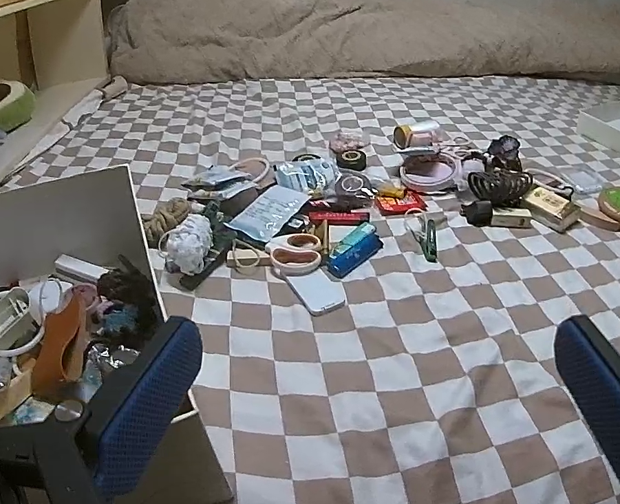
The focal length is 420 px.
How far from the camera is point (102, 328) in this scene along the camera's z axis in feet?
1.062

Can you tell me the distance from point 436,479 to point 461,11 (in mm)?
1222

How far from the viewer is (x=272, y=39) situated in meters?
1.032

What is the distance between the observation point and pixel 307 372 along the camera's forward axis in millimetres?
354

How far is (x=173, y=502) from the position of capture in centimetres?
22.9

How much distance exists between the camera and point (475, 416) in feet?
0.981

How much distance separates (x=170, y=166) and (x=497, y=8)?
105.3cm

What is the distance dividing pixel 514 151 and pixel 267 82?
0.660 meters

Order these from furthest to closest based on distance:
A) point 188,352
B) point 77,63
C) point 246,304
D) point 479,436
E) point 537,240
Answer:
point 77,63, point 537,240, point 246,304, point 479,436, point 188,352

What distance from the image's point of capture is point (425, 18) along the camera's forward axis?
104.9 cm

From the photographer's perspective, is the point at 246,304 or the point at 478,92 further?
the point at 478,92

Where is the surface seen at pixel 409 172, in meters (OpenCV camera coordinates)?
(0.153, -0.122, 0.634)

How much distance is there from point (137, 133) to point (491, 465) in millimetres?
785

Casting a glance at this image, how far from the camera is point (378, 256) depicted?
19.34 inches

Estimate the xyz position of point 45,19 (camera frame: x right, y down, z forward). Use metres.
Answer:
(-0.769, -0.596, 0.877)

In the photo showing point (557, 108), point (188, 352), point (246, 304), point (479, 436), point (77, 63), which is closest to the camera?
point (188, 352)

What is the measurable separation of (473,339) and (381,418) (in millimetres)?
123

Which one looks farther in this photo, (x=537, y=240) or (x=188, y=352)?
(x=537, y=240)

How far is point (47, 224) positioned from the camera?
395 mm

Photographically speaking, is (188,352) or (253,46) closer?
(188,352)

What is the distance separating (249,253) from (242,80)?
720mm

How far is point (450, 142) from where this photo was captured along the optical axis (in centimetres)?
71.2

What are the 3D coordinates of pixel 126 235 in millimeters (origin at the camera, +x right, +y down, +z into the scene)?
(-205, -13, 441)
